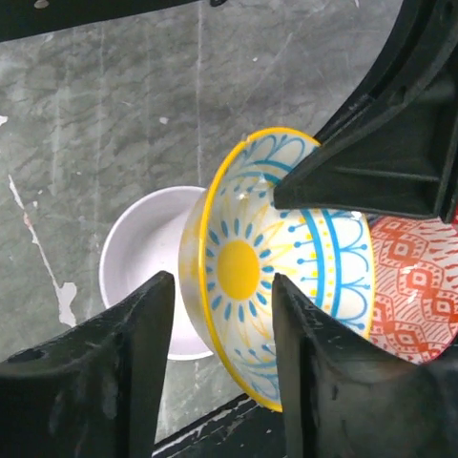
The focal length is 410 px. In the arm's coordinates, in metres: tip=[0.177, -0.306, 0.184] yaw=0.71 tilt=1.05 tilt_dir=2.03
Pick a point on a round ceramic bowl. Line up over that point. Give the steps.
Round ceramic bowl: pixel (247, 240)
Spot straight below the gripper: (142, 277)
Gap right in the image ≈ 0.037 m
Gap up in the image ≈ 0.021 m
Image right, in the arm's axes = (cos(yaw), sin(yaw)) = (cos(0.71), sin(0.71)) = (0.758, 0.652)
Image up, in the arm's axes = (-sin(yaw), cos(yaw)) = (-0.652, 0.758)
Move = gap right × image right + gap up × image up = 0.037 × (0.758, 0.652) + 0.021 × (-0.652, 0.758) = (0.014, 0.040) m
Goal = tip + move = (0.177, -0.306) + (0.014, 0.040) = (0.191, -0.266) m
Distance to move = √(0.014² + 0.040²) = 0.042 m
Lined up before moving (within 0.02 m)? 0.042 ≥ 0.02, so no
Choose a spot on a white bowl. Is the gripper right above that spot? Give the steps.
White bowl: pixel (140, 248)
Spot straight below the gripper: (142, 277)
Gap right in the image ≈ -0.003 m
Gap up in the image ≈ 0.021 m
Image right, in the arm's axes = (cos(yaw), sin(yaw)) = (cos(0.71), sin(0.71)) = (0.758, 0.652)
Image up, in the arm's axes = (-sin(yaw), cos(yaw)) = (-0.652, 0.758)
Move = gap right × image right + gap up × image up = -0.003 × (0.758, 0.652) + 0.021 × (-0.652, 0.758) = (-0.016, 0.014) m
Goal = tip + move = (0.177, -0.306) + (-0.016, 0.014) = (0.161, -0.292) m
Distance to move = √((-0.016)² + 0.014²) = 0.021 m
Lined up (within 0.02 m)? 0.021 ≥ 0.02, so no
